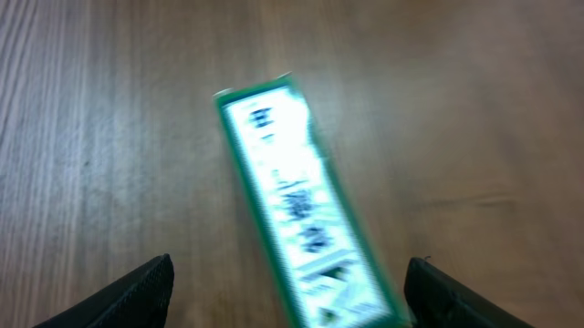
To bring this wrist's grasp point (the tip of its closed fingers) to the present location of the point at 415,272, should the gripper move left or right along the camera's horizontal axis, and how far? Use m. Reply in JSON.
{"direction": "right", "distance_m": 0.038}

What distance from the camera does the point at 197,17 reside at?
159 millimetres

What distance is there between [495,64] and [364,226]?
4.25 inches

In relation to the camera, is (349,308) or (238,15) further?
(238,15)

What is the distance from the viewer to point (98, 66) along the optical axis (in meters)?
0.15

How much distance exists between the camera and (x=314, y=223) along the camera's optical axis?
0.301 ft

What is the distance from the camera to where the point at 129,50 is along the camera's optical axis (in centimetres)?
15.2

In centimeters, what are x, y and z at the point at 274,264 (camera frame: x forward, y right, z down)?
(8.9, -0.4, 3.0)

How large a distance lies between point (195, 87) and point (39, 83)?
79 millimetres

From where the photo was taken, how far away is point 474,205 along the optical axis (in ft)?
0.40

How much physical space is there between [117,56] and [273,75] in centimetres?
8.2

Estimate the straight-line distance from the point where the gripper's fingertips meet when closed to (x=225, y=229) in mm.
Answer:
36

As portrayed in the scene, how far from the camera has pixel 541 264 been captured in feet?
0.37

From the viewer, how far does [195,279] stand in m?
0.11

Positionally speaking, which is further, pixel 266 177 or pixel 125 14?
pixel 125 14

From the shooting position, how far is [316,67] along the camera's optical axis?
14.7 cm

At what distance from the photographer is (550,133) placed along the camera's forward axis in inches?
5.21

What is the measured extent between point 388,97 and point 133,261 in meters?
0.13

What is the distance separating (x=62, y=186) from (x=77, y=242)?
0.03 meters

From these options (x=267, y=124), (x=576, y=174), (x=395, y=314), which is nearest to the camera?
(x=395, y=314)

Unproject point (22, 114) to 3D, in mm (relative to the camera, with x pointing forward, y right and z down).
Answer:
(140, -128, -23)

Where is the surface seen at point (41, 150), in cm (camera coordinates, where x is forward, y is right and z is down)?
(13.3, -11.3, -0.6)

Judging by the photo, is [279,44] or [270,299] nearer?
[270,299]

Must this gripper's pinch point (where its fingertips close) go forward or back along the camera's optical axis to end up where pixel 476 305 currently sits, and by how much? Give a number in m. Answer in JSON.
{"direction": "back", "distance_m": 0.032}

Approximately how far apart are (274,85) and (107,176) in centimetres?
8.4

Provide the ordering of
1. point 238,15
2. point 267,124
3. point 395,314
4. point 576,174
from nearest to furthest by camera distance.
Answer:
point 395,314 → point 267,124 → point 576,174 → point 238,15

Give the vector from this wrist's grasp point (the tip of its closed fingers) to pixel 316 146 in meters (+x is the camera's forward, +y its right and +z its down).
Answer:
(0.007, 0.009, -0.041)
